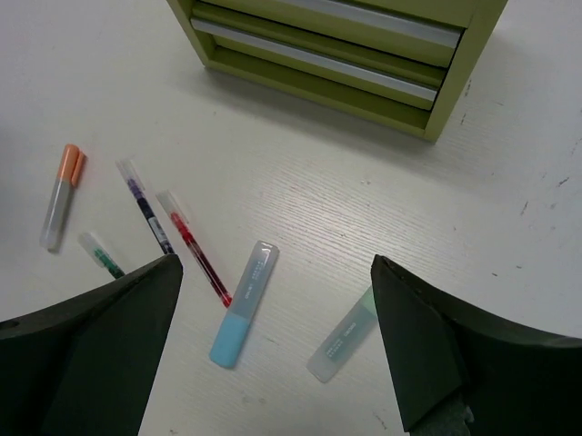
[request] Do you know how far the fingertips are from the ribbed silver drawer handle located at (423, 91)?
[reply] 22.1cm.
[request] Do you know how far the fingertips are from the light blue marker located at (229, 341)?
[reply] 19.8cm.
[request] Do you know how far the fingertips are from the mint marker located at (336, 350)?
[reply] 19.1cm.
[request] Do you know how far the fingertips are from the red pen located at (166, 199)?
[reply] 26.4cm.
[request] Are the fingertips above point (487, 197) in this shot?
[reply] No.
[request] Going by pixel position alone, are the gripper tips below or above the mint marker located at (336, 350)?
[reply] Above.
